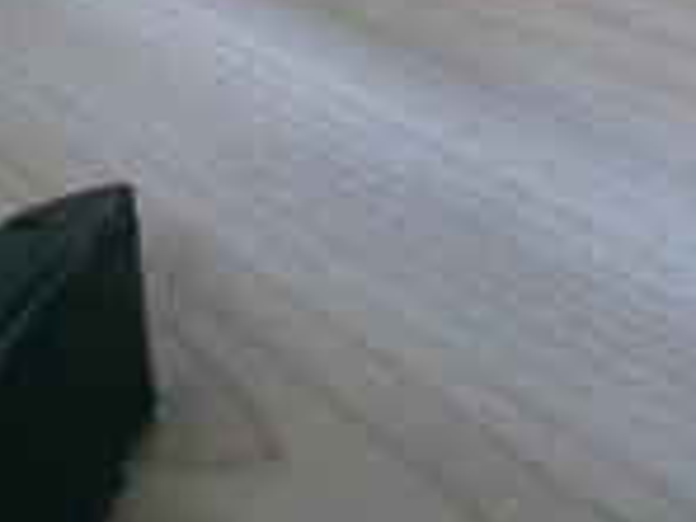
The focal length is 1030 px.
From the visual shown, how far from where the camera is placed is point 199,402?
0.356ft

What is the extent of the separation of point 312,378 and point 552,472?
0.026 metres

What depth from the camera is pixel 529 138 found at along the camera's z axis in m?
0.117

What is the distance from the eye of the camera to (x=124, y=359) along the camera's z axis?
8.6cm

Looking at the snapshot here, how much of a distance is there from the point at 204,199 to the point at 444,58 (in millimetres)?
33

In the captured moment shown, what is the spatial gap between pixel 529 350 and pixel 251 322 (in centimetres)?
3.0

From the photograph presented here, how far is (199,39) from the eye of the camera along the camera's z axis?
12.8 centimetres

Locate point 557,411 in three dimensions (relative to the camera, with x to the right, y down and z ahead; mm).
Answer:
(22, 15, 104)

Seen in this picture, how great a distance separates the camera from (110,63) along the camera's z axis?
0.127 m

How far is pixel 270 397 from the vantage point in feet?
0.355

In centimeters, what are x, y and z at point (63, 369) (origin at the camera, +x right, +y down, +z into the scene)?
(-2.0, 0.7, 7.6)

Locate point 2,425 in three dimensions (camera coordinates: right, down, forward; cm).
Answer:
(-2.1, 1.0, 6.8)

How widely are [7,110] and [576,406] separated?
75 mm

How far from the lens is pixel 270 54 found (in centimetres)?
12.6

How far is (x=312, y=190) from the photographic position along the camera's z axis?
117 mm

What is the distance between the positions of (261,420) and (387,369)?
1.4cm

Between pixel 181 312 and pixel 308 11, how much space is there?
0.042 m

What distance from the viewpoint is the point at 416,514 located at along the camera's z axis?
4.01 inches
